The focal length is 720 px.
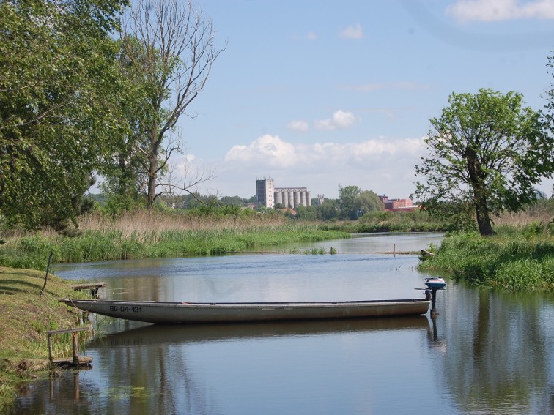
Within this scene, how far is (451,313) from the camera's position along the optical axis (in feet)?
69.9

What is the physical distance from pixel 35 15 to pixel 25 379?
25.8ft

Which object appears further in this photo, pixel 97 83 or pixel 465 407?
pixel 97 83

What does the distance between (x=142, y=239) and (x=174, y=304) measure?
92.8ft

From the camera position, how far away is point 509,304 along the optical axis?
2247 centimetres

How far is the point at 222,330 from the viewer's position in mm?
19384

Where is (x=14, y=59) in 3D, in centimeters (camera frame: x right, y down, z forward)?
(-486, -274, 1332)

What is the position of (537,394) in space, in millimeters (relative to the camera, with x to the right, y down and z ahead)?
(4543, 3259, 12408)

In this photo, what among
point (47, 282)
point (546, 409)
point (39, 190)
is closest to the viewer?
point (546, 409)

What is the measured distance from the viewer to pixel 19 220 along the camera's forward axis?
68.2 feet

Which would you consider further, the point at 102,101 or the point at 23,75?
the point at 102,101

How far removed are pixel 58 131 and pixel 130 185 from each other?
34624 millimetres

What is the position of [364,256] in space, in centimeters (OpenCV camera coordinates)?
(544, 305, 4436)

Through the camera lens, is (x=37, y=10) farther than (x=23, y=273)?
No

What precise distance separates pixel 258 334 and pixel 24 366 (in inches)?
277

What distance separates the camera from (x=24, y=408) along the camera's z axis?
11.9m

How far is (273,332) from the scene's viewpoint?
19.0m

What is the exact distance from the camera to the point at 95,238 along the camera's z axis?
43.9m

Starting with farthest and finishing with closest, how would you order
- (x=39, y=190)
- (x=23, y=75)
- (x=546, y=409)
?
(x=39, y=190) > (x=23, y=75) > (x=546, y=409)

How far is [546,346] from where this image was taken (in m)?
16.3

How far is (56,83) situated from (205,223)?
4116 cm

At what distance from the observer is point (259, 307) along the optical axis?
62.8ft

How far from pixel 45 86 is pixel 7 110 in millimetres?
2709
